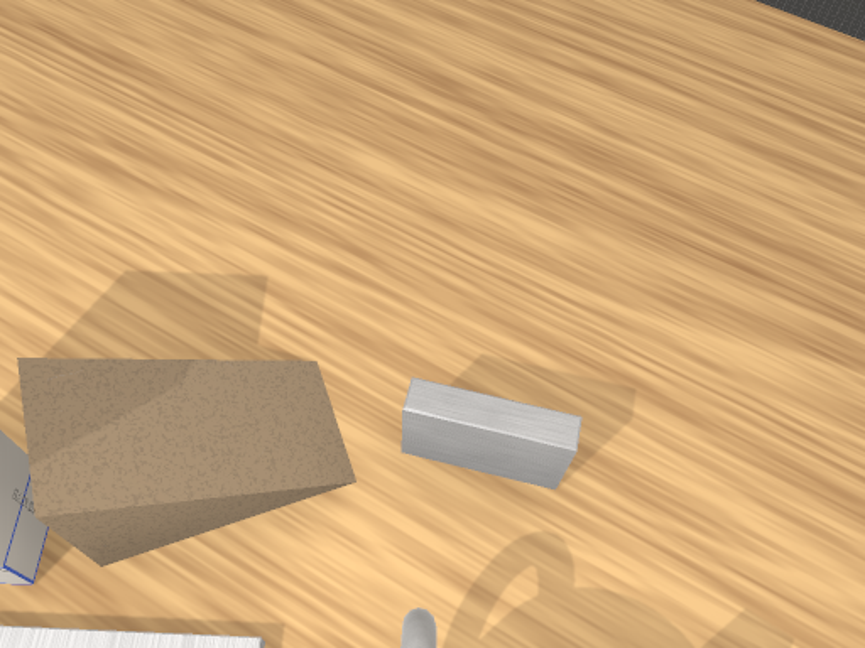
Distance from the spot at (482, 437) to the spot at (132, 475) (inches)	4.7
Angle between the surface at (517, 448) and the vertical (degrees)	0
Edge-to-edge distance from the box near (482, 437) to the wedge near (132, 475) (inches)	0.8
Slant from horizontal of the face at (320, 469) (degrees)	32
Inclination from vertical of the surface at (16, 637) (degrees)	89
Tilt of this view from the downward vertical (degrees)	31
